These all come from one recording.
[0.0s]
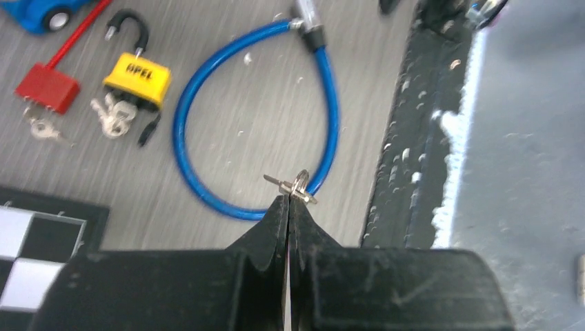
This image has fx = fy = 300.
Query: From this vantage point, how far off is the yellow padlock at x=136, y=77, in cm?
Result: The image puts the yellow padlock at x=136, y=77 at a depth of 26.0 cm.
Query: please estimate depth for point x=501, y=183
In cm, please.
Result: The scene depth at point x=501, y=183 is 43.8 cm.
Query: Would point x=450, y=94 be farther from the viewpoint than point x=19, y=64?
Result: Yes.
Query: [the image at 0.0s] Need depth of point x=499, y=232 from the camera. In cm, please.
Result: The distance from the camera to point x=499, y=232 comes out to 42.8 cm.
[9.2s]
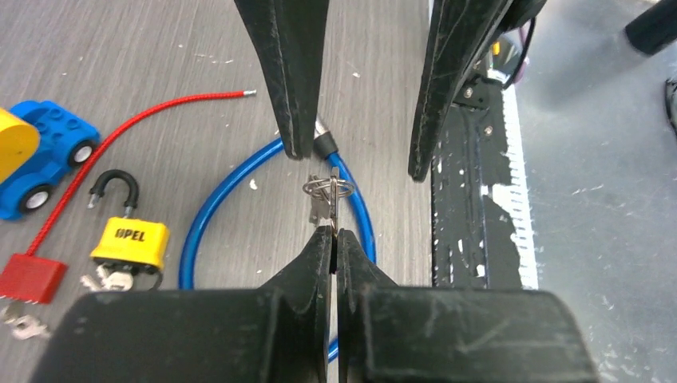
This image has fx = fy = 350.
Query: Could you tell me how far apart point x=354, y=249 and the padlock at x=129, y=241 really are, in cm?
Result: As the crow flies, point x=354, y=249 to the padlock at x=129, y=241 is 22.5 cm.
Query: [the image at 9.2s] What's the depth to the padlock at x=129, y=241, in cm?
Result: Looking through the camera, the padlock at x=129, y=241 is about 26.4 cm away.
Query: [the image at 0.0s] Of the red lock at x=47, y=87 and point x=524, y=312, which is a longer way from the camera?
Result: Between the red lock at x=47, y=87 and point x=524, y=312, the one lying at greater depth is point x=524, y=312.
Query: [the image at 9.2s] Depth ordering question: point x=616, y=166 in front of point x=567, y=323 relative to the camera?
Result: No.
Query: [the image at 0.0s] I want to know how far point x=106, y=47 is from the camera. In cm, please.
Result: From the look of it, point x=106, y=47 is 27.9 cm from the camera.
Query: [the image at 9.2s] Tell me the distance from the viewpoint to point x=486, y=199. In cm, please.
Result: From the lens, point x=486, y=199 is about 39.9 cm away.
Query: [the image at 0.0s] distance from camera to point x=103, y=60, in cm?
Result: The estimated depth of point x=103, y=60 from the camera is 27.8 cm.
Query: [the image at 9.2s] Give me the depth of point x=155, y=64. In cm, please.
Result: Point x=155, y=64 has a depth from the camera of 34.8 cm.
